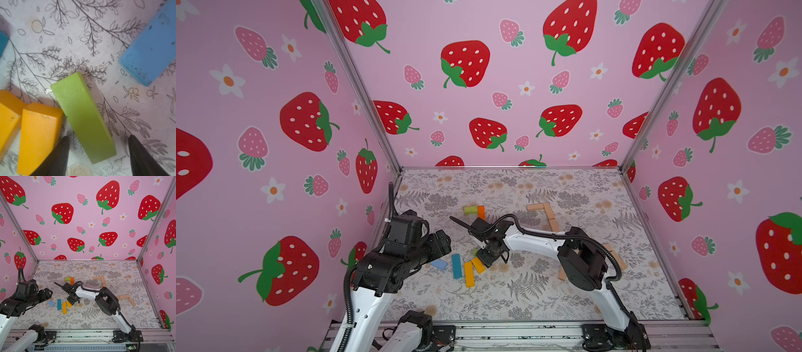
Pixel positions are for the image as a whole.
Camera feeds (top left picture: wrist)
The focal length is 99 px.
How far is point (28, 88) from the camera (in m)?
0.089
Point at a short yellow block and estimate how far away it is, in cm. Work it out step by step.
Location: (38, 137)
Edge pixels: (20, 137), (55, 144)
Apparent span = sqrt((55 - 20)**2 + (144 - 137)**2) = 36 px
Real span ~ 2.9 cm
Depth = focal length * real span / apparent span = 99 * 2.9 / 36 = 8.0 cm
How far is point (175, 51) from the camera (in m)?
0.068
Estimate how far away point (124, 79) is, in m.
0.086
